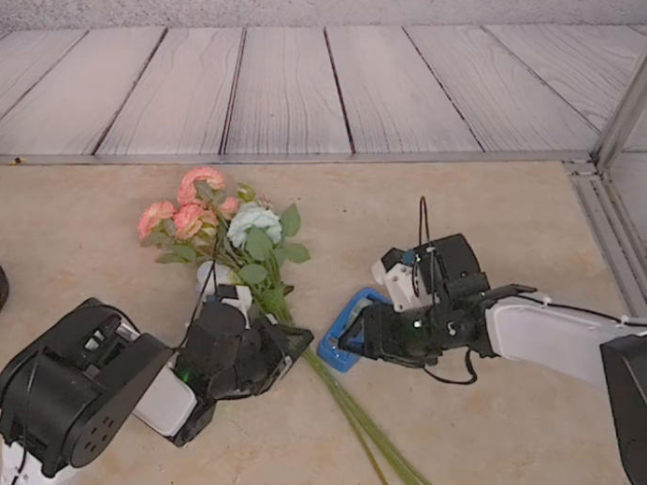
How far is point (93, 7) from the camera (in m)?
1.05
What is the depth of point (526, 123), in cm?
123.4
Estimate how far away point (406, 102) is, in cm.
119.0
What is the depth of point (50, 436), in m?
0.55
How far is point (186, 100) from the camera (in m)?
1.19
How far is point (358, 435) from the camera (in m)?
0.90
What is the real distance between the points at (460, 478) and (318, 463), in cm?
17.6
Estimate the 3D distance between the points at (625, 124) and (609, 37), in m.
0.17
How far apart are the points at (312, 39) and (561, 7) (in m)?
0.37
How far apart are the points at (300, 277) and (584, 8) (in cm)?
58.6
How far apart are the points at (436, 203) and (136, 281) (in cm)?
50.9
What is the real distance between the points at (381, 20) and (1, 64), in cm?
60.2
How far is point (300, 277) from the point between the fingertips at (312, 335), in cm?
11.6
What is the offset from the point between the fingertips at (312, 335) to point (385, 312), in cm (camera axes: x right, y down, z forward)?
7.8, -4.7, -10.8
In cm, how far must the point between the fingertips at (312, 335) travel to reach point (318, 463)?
17.2
